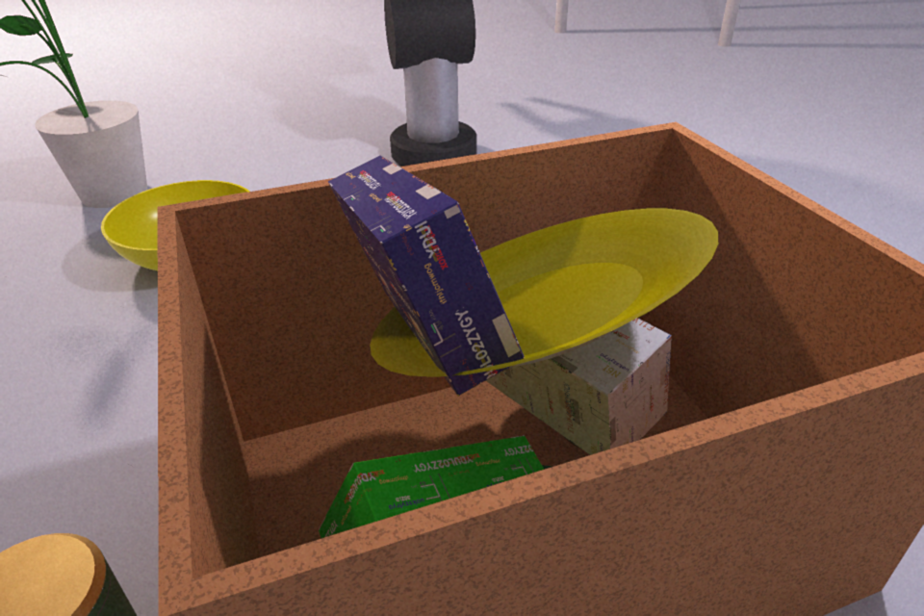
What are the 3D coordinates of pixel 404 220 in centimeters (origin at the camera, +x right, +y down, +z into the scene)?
(-2.6, -3.9, 30.1)

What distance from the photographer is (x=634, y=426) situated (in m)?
0.438

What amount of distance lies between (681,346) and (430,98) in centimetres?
54.7

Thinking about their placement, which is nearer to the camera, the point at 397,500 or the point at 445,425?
the point at 397,500

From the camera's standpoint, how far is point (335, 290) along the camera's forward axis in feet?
1.679

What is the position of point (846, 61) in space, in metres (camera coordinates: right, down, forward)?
(0.807, -0.518, 1.407)

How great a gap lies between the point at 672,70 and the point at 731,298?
39.61 inches

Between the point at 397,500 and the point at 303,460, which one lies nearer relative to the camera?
the point at 397,500

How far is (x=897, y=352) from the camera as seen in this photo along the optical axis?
387 mm

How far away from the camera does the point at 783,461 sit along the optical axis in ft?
0.986

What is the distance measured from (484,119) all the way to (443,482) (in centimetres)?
89.8

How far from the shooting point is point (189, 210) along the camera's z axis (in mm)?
438

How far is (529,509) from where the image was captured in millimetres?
251

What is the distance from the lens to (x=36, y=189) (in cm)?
96.7

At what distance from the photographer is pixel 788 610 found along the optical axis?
1.344 feet

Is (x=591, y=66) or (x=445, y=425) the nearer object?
(x=445, y=425)

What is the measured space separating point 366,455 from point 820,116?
1.023 m

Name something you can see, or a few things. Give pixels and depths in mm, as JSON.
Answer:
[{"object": "plate", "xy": [574, 283], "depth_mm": 424}]
